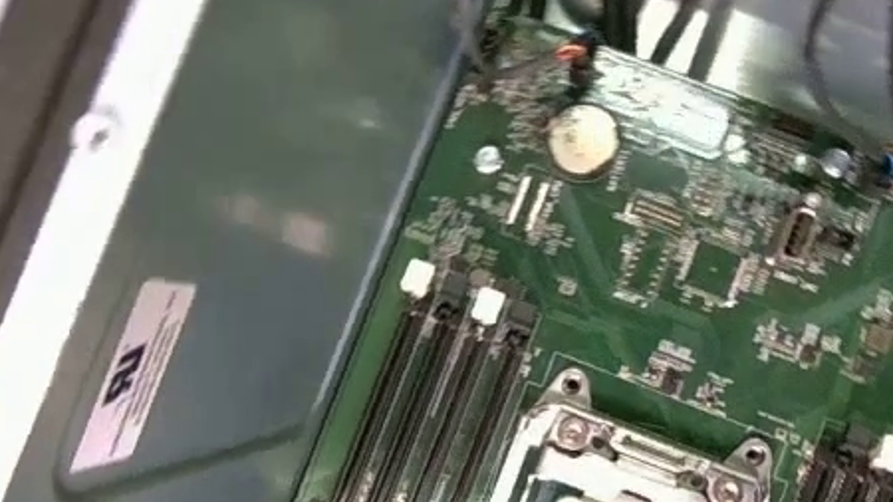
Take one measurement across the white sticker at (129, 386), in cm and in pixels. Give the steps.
True size ≈ 3.1 cm
Edge pixels: (98, 467), (171, 282)
Size in pixels = sqrt((171 - 98)^2 + (467 - 282)^2) = 199 px
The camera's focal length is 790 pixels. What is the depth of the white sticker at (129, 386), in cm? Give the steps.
Depth = focal length * true size / size in pixels = 790 * 3.1 / 199 = 12.3 cm
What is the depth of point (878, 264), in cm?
22.6
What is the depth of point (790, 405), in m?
0.23
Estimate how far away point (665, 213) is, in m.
0.23
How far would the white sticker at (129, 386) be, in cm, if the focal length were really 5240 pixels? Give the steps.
Depth = focal length * true size / size in pixels = 5240 * 3.1 / 199 = 81.6 cm
